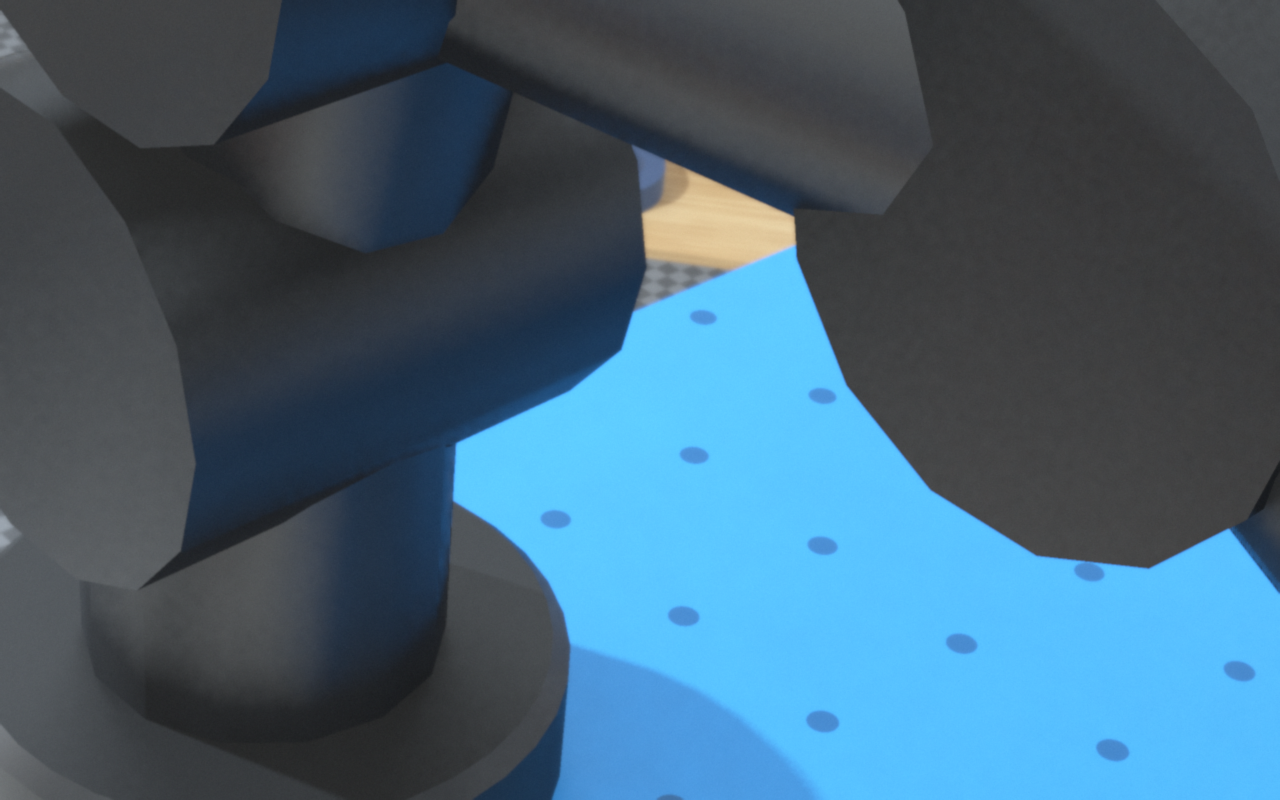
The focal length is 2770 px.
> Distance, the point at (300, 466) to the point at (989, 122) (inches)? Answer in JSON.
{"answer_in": 6.0}
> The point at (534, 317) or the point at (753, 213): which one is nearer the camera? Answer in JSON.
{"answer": "point at (534, 317)"}
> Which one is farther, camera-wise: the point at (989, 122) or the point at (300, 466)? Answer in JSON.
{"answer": "point at (300, 466)"}
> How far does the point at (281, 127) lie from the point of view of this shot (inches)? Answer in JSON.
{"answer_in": 18.2}
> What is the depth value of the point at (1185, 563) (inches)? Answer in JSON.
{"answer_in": 27.1}
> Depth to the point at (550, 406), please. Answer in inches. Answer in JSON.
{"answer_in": 28.4}
